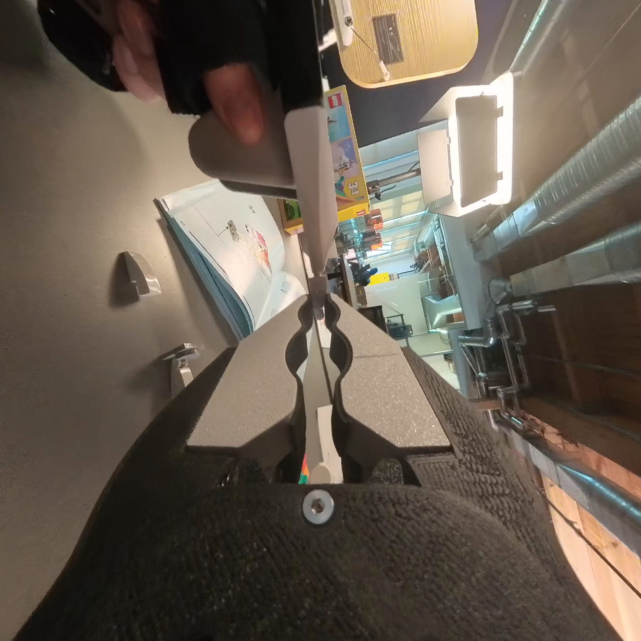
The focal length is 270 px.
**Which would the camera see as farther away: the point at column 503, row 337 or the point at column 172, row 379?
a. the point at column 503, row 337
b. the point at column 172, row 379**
a

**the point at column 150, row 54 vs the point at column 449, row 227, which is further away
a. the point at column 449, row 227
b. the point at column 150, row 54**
a

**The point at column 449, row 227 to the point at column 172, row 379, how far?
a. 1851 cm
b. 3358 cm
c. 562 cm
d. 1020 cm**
c

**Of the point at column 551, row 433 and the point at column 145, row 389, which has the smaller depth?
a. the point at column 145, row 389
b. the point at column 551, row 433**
a

